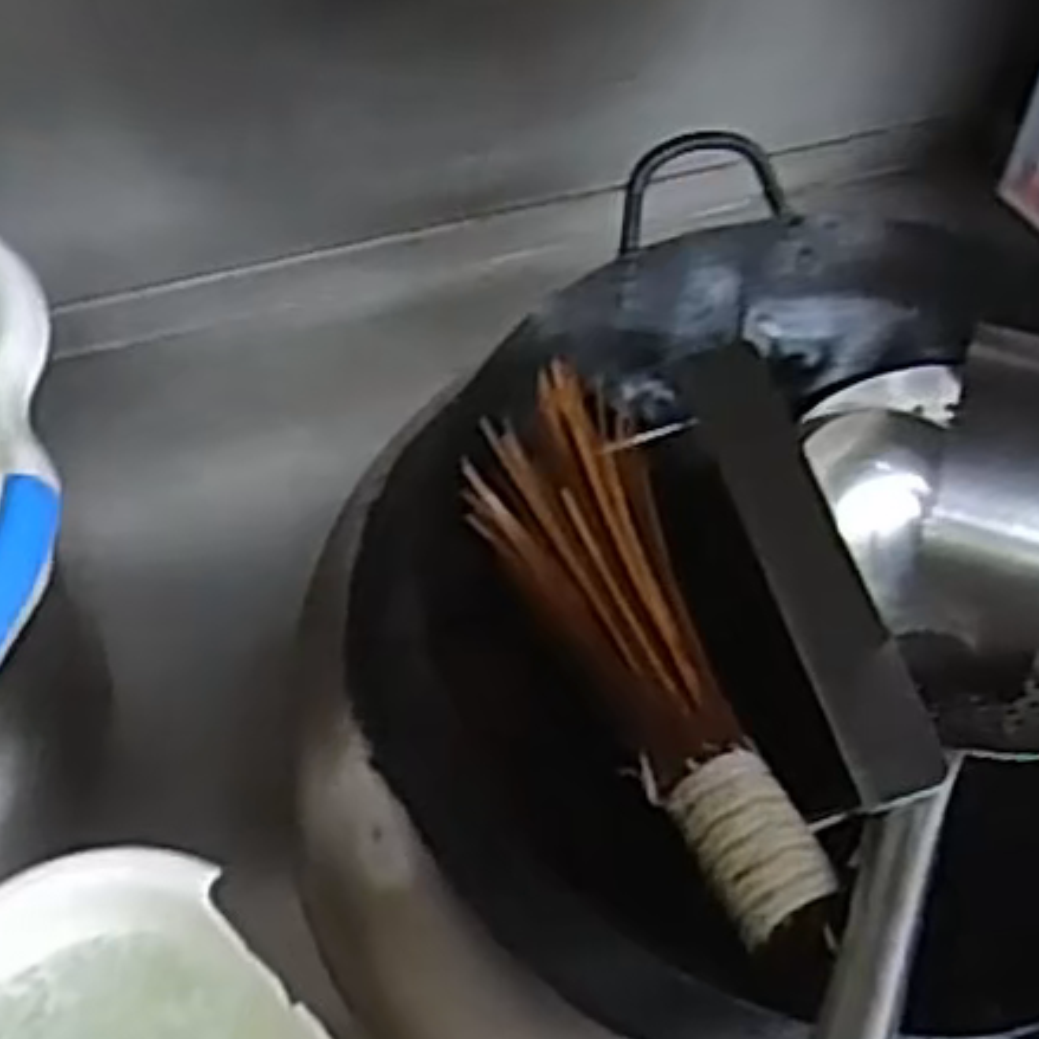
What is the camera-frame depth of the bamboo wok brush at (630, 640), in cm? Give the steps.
Opposite edges: (485, 431), (831, 965)
Physical span across the view ≈ 29.0 cm
Span in the image = sqrt((831 - 485)^2 + (965 - 431)^2) = 636 px
Focal length ≈ 1540 px
Depth = focal length * physical span / span in the image = 1540 * 29.0 / 636 = 70.2 cm
